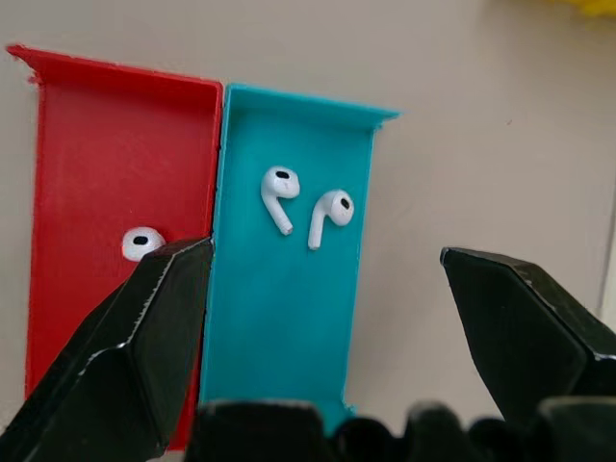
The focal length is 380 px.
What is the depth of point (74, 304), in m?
0.161
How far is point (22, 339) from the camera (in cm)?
15.9
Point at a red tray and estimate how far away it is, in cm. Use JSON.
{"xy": [107, 165], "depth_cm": 15.9}
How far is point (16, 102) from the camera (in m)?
0.152
